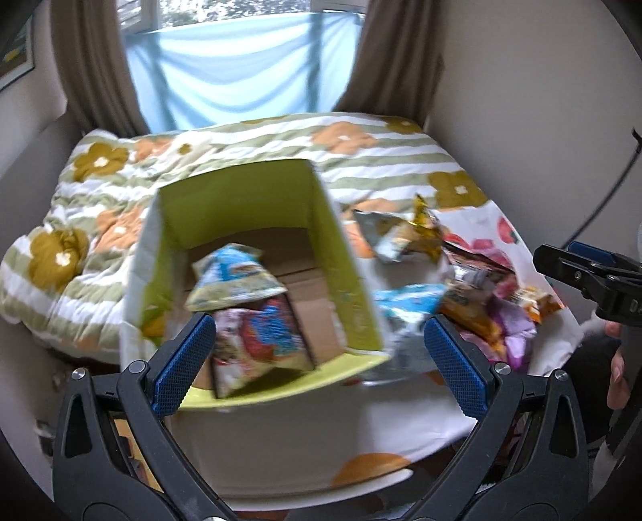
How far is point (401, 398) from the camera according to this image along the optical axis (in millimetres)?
271

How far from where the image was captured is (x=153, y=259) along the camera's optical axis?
0.929 ft

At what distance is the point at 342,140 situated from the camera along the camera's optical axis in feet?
3.416

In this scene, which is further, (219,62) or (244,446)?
(219,62)

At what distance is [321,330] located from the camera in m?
0.327

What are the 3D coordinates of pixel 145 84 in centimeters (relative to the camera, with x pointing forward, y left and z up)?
(87.8, 99.8, 95.1)

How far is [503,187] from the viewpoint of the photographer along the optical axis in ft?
2.828

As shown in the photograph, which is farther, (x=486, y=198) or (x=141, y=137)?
(x=141, y=137)

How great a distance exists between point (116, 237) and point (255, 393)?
78.2 centimetres

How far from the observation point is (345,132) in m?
1.079

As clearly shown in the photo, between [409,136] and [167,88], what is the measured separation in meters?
1.375

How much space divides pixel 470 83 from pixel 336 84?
0.766 m

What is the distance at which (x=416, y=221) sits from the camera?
1.439 ft

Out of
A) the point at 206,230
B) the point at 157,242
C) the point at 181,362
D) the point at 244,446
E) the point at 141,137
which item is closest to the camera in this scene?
the point at 181,362

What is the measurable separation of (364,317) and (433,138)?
1.469 metres

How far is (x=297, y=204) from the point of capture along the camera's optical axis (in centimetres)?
40.7

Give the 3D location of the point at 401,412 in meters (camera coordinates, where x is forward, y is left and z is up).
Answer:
(0.258, -0.107, -0.214)
